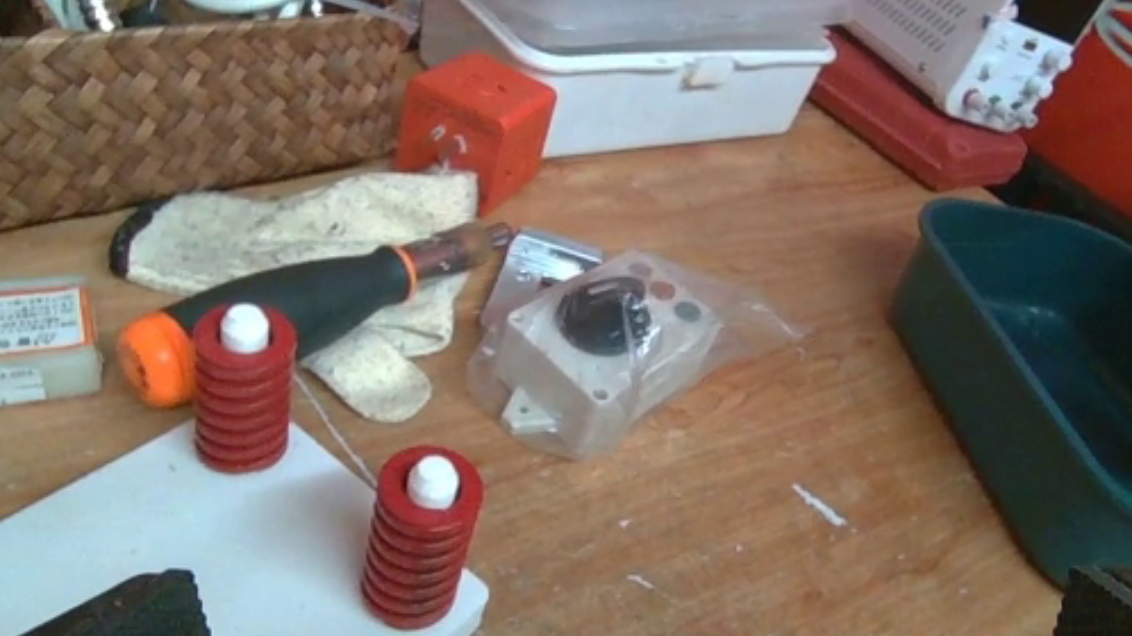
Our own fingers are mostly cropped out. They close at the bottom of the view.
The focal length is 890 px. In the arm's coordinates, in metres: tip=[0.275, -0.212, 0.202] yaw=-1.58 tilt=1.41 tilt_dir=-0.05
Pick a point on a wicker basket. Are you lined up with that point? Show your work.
Wicker basket: at (44, 126)
Going straight down, the gripper lands: below the picture
Gap right in the picture: about -0.207 m
Gap up in the picture: about 0.259 m
Picture right, in the arm's axes = (cos(yaw), sin(yaw)) = (cos(-1.58), sin(-1.58)) = (-0.009, -1.000)
Picture up, in the arm's axes = (-sin(yaw), cos(yaw)) = (1.000, -0.009)
Move = gap right * picture right + gap up * picture up = -0.207 * (-0.009, -1.000) + 0.259 * (1.000, -0.009) = (0.261, 0.205) m
Goal = tip + move = (0.275, -0.212) + (0.261, 0.205) = (0.536, -0.007) m
Length of the move = sqrt(0.261^2 + 0.205^2) = 0.332 m
Lined up (within 0.02 m)? 0.332 >= 0.02, so no
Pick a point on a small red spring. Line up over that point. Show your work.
Small red spring: at (417, 541)
Going straight down, the gripper lands: below the picture
Gap right in the picture: about -0.027 m
Gap up in the picture: about 0.102 m
Picture right, in the arm's axes = (cos(yaw), sin(yaw)) = (cos(-1.58), sin(-1.58)) = (-0.009, -1.000)
Picture up, in the arm's axes = (-sin(yaw), cos(yaw)) = (1.000, -0.009)
Move = gap right * picture right + gap up * picture up = -0.027 * (-0.009, -1.000) + 0.102 * (1.000, -0.009) = (0.102, 0.026) m
Goal = tip + move = (0.275, -0.212) + (0.102, 0.026) = (0.377, -0.186) m
Length of the move = sqrt(0.102^2 + 0.026^2) = 0.105 m
Already lined up (within 0.02 m)? 0.105 >= 0.02, so no
